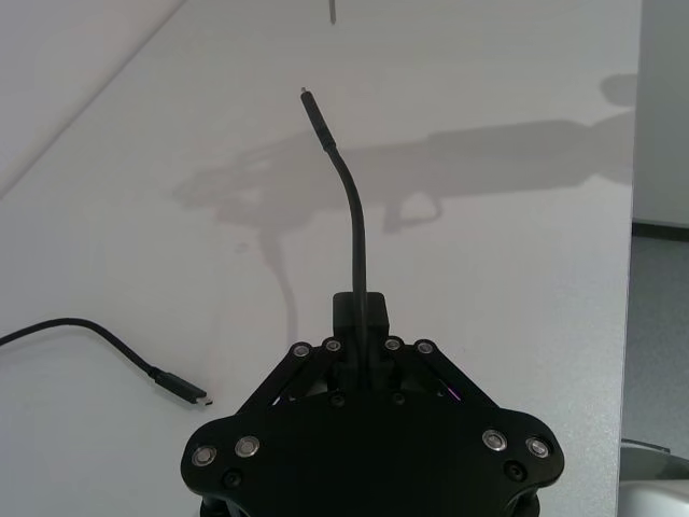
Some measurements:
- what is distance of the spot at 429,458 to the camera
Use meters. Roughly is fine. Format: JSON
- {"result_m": 0.10}
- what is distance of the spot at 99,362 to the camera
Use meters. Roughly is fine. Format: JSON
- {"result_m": 0.27}
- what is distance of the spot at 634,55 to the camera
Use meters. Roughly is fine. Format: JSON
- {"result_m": 0.41}
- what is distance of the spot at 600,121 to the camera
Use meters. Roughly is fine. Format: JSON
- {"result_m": 0.35}
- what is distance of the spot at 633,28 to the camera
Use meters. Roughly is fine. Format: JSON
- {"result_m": 0.44}
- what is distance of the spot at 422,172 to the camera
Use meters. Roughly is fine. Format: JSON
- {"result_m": 0.33}
